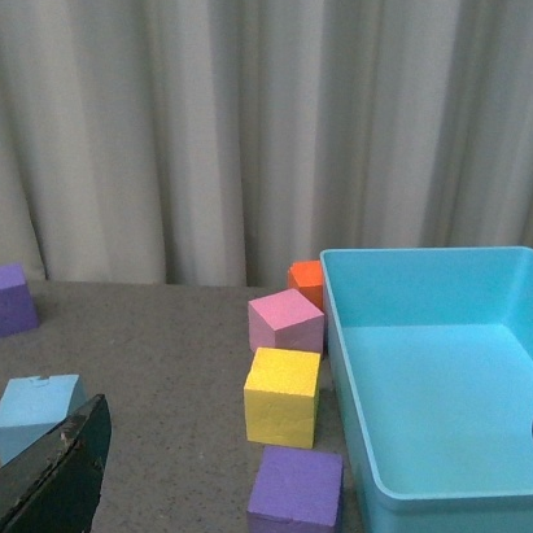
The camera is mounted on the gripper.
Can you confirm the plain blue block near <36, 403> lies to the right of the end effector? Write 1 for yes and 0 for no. 0
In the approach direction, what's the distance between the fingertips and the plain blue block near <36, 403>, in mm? 240
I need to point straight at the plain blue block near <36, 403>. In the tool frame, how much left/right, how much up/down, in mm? left: 198, then down: 218
